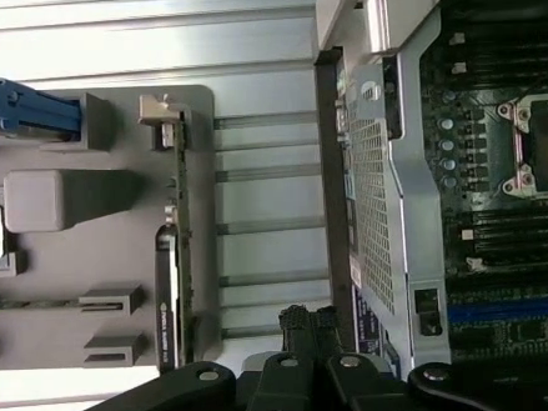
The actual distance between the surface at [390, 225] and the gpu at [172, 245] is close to 5.2 in.
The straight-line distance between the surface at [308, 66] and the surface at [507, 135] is 6.0 in.
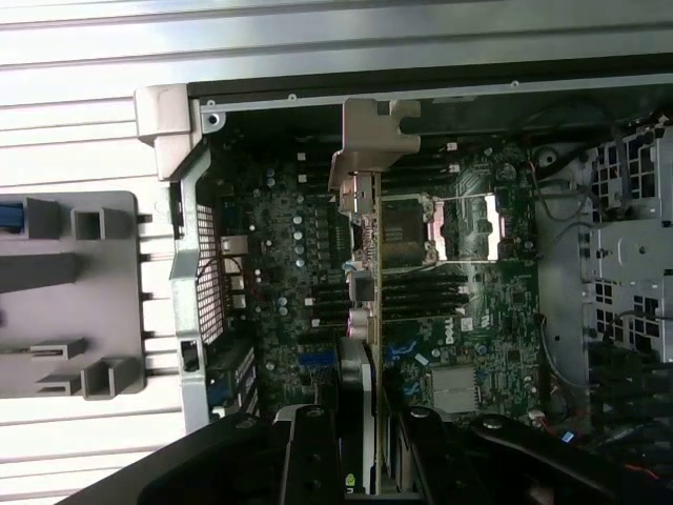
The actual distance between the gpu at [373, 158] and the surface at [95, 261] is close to 15.1 in.
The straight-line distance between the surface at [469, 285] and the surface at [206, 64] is 13.6 in.
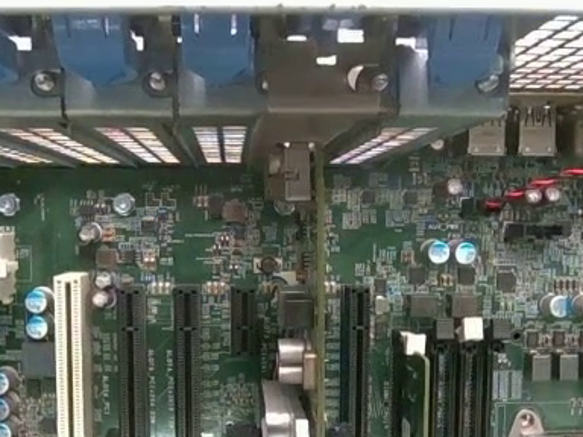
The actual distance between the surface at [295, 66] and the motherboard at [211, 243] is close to 4.6 in.
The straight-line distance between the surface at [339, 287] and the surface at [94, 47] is 5.7 in.
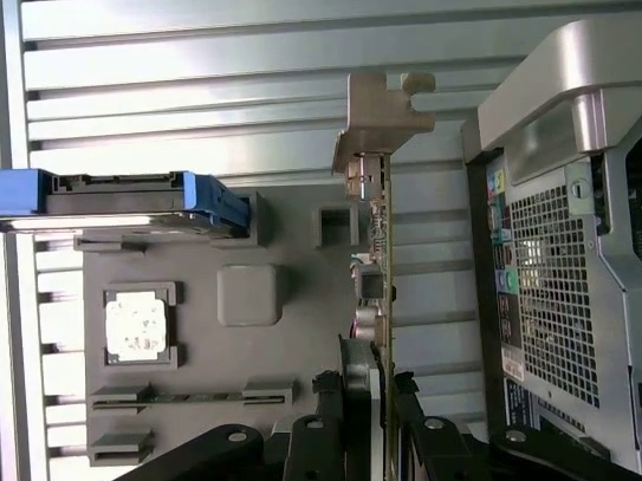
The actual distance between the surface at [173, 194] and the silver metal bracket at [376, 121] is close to 4.6 in.
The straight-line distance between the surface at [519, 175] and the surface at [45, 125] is 14.2 in.
